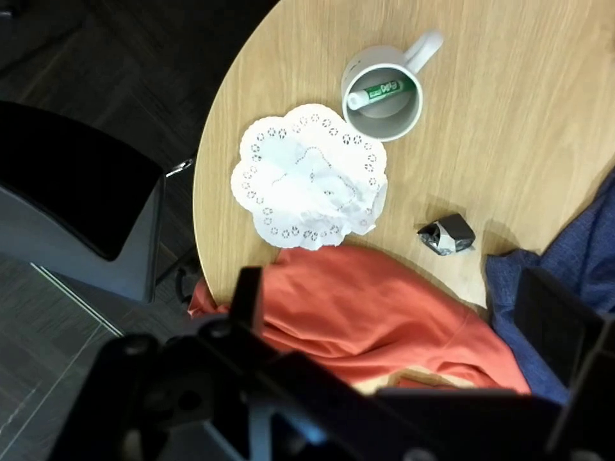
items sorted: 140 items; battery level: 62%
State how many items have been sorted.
140 items have been sorted.
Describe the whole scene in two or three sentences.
A light wooden table with a curved edge holds a white mug with a marker in it, a white paper doily and a small crumpled black and silver item. Orange-red and dark blue cloths lie on the table, partly hidden by the dark gripper. A dark chair stands on the dark floor to the left.
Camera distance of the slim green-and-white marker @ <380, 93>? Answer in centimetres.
roughly 54.1cm
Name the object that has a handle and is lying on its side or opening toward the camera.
It is a mug.
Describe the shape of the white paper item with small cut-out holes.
It is roughly round with a scalloped edge.
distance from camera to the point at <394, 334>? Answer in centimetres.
roughly 74.0cm
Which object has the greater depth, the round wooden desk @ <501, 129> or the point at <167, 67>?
the point at <167, 67>
